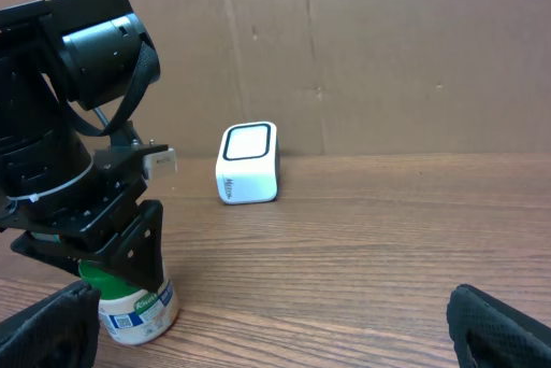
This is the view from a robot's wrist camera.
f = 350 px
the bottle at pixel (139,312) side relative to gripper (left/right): Left
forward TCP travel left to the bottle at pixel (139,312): 148 millimetres
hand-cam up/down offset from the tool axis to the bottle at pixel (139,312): Down: 162 millimetres
